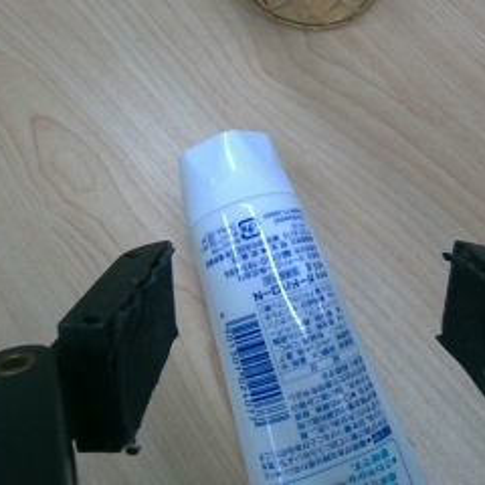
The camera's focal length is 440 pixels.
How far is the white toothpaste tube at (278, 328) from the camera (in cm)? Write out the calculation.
Real size ≈ 4.0 cm
Opposite edges: (221, 355), (340, 300)
Apparent size = √((340 − 221)² + (355 − 300)²) = 131 px
Distance = focal length × real size / apparent size = 440 × 4.0 / 131 = 13.4 cm
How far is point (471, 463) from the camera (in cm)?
14.6
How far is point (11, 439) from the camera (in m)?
0.052
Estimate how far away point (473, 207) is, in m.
0.179
